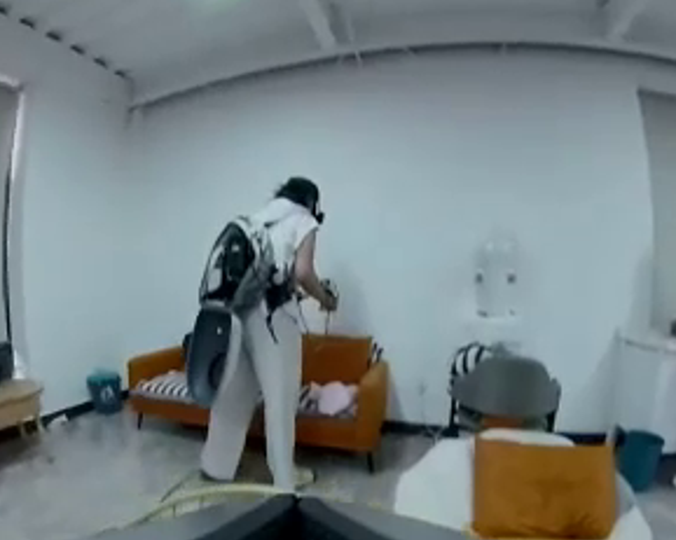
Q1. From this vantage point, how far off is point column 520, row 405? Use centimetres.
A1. approx. 131.3 cm

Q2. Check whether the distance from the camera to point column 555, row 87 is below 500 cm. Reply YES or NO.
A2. YES

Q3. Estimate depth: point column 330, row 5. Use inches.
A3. approx. 85.1 in

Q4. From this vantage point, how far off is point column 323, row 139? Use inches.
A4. approx. 100.1 in

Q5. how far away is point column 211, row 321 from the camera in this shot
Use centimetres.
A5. approx. 145.7 cm

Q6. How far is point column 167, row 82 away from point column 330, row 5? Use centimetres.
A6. approx. 151.2 cm

